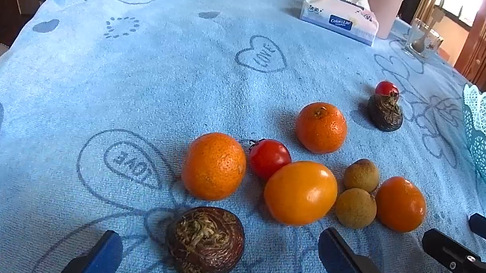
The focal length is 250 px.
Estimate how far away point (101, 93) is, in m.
0.196
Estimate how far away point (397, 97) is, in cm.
20.7
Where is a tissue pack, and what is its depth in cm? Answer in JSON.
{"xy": [342, 13], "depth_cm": 29.2}
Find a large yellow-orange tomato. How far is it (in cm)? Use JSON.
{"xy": [301, 192], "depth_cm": 11.9}
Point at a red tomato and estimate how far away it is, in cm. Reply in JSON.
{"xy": [267, 155], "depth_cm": 14.5}
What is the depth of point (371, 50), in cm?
29.4
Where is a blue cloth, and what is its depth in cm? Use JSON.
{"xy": [66, 144], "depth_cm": 15.9}
